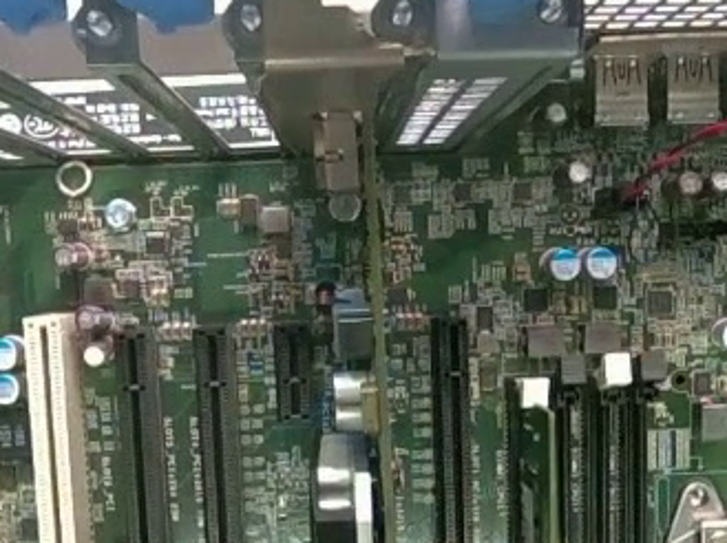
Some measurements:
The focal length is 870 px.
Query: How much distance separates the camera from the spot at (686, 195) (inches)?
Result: Approximately 8.9 inches.
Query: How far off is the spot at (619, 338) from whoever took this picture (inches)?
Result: Approximately 9.0 inches.
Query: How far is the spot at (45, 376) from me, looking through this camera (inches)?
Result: Approximately 8.5 inches.
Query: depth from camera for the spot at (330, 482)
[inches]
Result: Approximately 6.5 inches.
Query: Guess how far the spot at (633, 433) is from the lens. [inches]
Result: Approximately 9.0 inches.
